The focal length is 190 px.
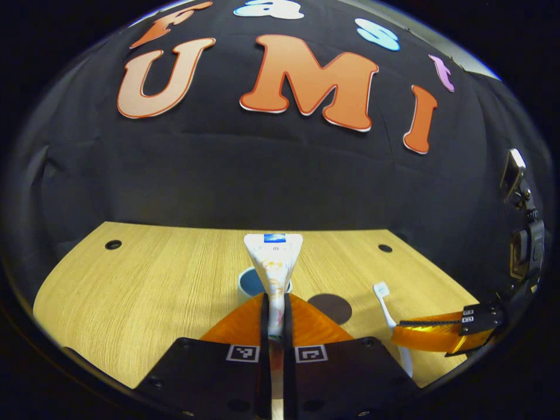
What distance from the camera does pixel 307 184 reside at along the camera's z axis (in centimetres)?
54.1

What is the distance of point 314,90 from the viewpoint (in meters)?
0.40

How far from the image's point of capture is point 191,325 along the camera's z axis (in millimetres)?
230

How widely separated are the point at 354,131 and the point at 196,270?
0.60m

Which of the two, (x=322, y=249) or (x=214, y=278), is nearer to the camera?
(x=214, y=278)

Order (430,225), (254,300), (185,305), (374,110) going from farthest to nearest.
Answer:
(430,225), (374,110), (185,305), (254,300)

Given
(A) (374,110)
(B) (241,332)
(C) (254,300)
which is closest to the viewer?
(B) (241,332)

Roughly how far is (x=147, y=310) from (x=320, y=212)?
559mm

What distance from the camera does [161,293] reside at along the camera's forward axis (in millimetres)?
281

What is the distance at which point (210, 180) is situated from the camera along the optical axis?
48.7cm

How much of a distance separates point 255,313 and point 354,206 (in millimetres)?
575

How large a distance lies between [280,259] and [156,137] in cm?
49.5

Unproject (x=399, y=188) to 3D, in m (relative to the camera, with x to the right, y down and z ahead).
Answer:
(0.449, -0.096, 0.596)

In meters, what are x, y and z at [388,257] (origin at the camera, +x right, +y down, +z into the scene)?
(0.347, 0.167, 0.503)

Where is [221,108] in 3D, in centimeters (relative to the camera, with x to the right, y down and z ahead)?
(-14.5, -29.6, 39.2)

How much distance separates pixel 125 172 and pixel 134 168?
4.1 cm

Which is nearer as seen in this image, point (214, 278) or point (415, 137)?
point (214, 278)

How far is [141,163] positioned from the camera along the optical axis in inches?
16.23

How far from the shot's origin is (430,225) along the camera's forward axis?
29.20 inches

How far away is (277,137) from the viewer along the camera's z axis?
1.511ft

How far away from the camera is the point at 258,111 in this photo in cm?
41.4

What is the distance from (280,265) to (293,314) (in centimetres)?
4.7

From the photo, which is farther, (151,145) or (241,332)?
(151,145)
